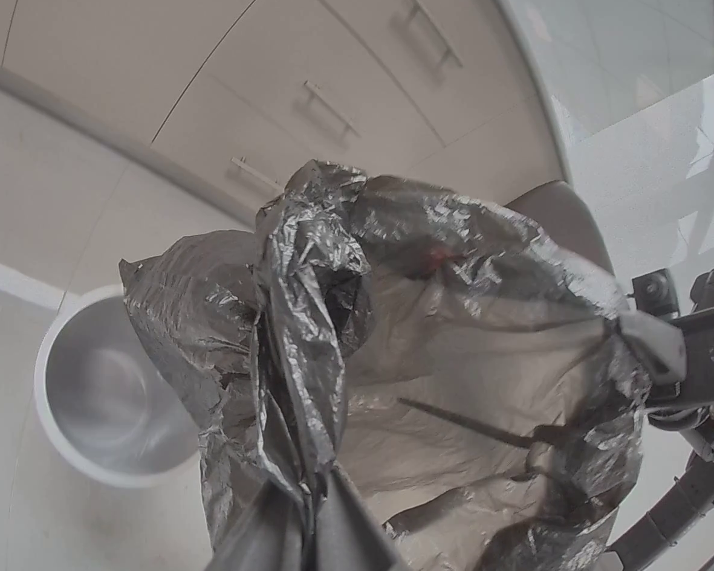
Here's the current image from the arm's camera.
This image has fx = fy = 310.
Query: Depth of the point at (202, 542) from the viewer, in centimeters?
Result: 43.2
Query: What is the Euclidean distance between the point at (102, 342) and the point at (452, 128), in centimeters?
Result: 75.5
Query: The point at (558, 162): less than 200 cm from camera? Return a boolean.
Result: True
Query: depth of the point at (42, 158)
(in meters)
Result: 0.420
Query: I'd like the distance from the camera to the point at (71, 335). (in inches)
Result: 10.8
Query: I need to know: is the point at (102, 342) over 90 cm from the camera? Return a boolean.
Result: False
